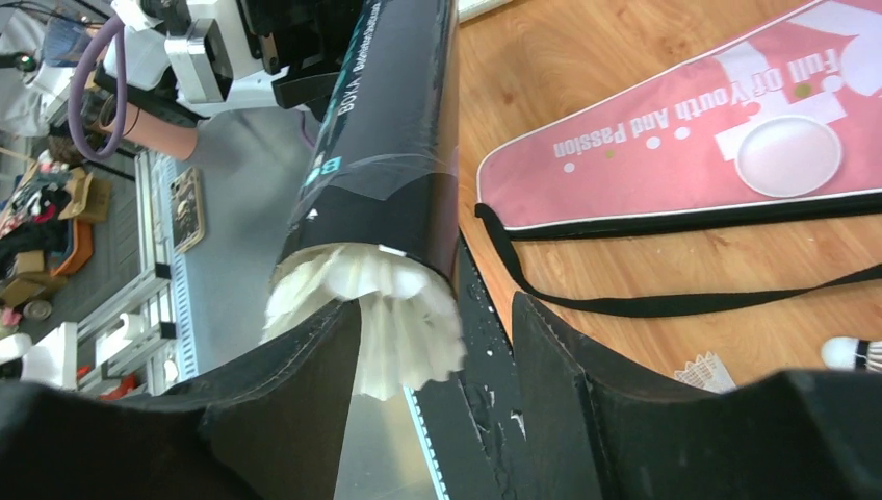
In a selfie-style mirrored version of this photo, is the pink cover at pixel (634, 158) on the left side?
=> Yes
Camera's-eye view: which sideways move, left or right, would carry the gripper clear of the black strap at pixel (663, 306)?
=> Left
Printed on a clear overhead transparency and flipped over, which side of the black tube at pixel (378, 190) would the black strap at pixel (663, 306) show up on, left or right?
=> Left
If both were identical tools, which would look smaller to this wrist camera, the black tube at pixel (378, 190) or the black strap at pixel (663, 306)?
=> The black strap
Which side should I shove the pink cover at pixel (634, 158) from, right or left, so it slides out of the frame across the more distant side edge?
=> Right
